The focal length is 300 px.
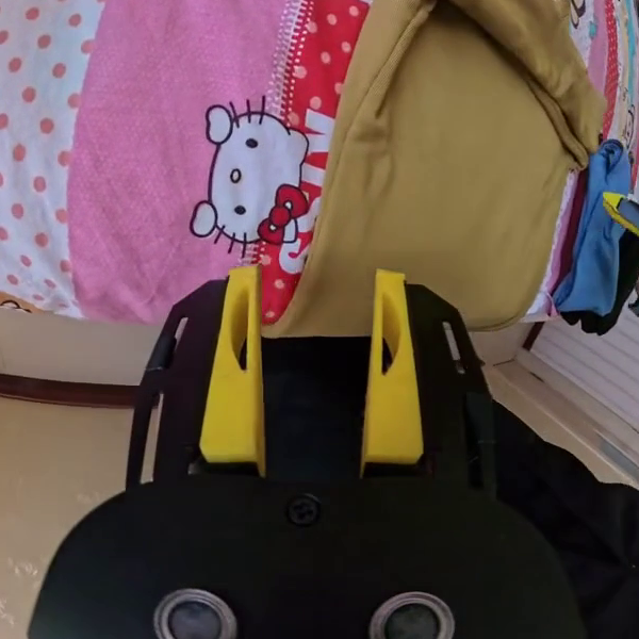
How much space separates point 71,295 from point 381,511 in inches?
8.34

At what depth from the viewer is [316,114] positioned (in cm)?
16.6

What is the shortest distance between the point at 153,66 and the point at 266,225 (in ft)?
0.40

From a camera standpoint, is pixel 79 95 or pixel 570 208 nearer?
pixel 79 95

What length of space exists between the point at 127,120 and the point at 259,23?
0.325 ft

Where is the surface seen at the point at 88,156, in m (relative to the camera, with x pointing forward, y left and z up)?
(0.119, 0.128, 0.085)

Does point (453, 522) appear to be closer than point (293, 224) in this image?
Yes

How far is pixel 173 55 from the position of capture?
11.2cm

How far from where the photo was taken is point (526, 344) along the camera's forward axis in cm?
246.2

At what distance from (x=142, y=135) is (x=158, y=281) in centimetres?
9.3

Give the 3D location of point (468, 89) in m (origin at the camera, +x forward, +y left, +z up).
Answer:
(0.204, -0.141, 0.207)

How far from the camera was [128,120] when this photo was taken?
0.12 m

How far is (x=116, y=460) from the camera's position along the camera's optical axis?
0.73 metres

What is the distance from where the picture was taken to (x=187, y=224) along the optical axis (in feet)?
0.55

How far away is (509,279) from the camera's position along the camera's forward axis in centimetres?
37.7

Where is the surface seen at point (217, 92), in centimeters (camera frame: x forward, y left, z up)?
(13.4, 5.9, 12.8)

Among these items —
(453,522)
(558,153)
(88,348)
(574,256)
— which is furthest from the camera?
(88,348)

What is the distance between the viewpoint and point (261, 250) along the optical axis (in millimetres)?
197

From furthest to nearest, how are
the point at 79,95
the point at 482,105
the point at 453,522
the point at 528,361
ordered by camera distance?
the point at 528,361 > the point at 482,105 > the point at 79,95 > the point at 453,522

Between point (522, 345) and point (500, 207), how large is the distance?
2.82 meters

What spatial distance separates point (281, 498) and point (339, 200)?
0.596 feet

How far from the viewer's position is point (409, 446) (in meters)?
0.07

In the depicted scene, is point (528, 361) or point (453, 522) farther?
point (528, 361)
